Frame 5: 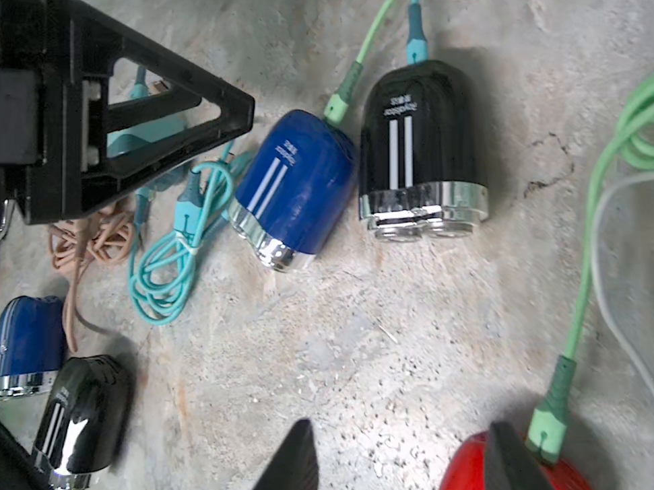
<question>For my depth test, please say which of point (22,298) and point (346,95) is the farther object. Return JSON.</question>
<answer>{"value": "point (22,298)"}</answer>
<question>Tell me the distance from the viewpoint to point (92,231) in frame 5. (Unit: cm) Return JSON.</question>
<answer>{"value_cm": 34.6}</answer>
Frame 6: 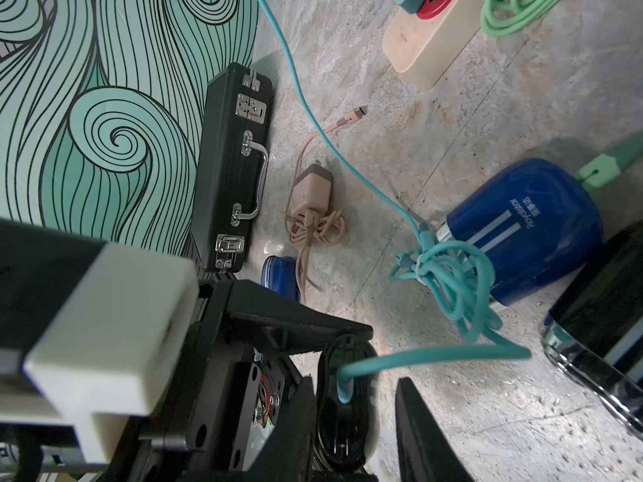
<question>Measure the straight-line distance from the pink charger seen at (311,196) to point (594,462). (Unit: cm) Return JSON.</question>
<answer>{"value_cm": 25.2}</answer>
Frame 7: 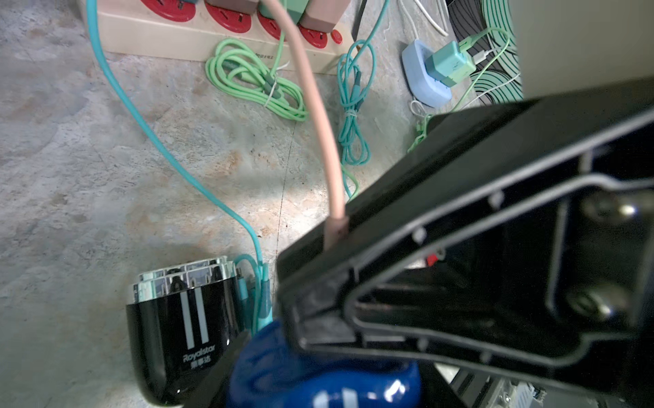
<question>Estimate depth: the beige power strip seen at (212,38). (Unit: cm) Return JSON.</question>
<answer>{"value_cm": 17.8}</answer>
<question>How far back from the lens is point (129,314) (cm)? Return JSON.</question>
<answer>{"value_cm": 11.7}</answer>
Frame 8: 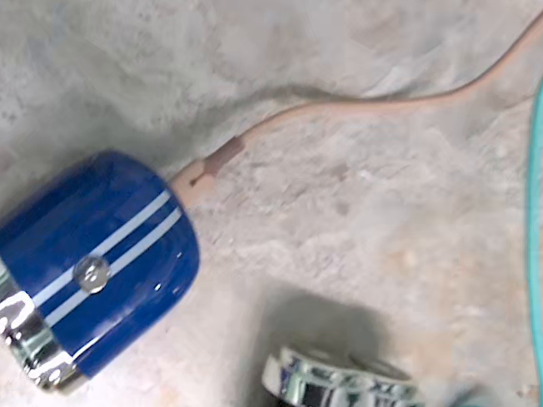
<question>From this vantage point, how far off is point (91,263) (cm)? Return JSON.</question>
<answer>{"value_cm": 16.3}</answer>
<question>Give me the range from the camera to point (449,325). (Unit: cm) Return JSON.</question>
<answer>{"value_cm": 24.5}</answer>
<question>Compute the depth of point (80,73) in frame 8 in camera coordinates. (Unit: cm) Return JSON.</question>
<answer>{"value_cm": 19.0}</answer>
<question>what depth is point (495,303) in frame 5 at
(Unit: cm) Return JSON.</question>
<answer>{"value_cm": 18.4}</answer>
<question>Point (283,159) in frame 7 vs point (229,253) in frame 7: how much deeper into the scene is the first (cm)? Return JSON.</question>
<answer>{"value_cm": 4.5}</answer>
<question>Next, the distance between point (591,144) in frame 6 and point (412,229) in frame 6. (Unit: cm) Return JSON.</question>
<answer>{"value_cm": 11.0}</answer>
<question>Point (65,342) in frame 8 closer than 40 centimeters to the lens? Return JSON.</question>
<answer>{"value": true}</answer>
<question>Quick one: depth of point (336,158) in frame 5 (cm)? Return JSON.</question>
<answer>{"value_cm": 22.0}</answer>
